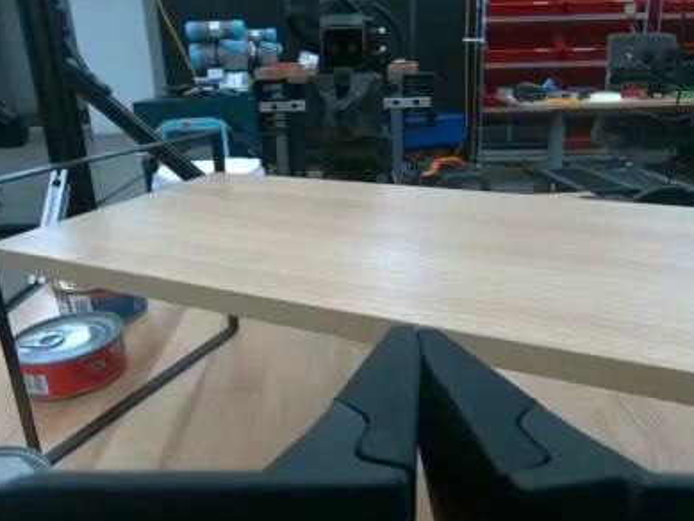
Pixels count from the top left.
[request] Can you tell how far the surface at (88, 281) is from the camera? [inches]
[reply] 11.1 in
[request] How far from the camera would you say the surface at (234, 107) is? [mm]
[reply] 2645 mm
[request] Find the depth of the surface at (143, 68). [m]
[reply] 4.151 m
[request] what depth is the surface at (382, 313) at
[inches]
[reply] 8.3 in
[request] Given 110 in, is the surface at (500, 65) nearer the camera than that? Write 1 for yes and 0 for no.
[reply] 0
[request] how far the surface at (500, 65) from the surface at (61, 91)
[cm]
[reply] 379.9 cm
